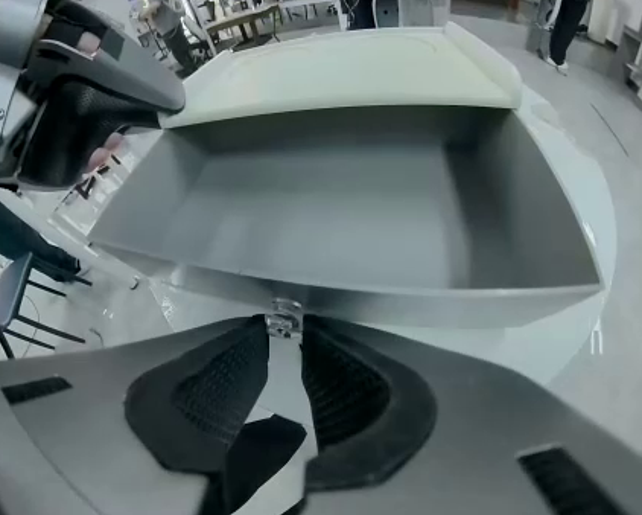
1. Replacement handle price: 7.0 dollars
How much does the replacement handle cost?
The replacement handle costs 7.0 dollars.
2. Checking: how far is the spot located at column 285, row 317 from my camera right now?
roughly 0.111 m
3. Give me the depth of pixel column 107, row 46.
roughly 0.055 m
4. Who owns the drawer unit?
Can't tell from the photo.
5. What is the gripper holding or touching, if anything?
Its fingertips are at a small clear handle on the front of a grey drawer.
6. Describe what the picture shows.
A wide-angle view from a gripper shows an open, empty grey drawer in a pale unit on a white surface, with another gripper at the upper left and a room with chairs and people's legs behind.
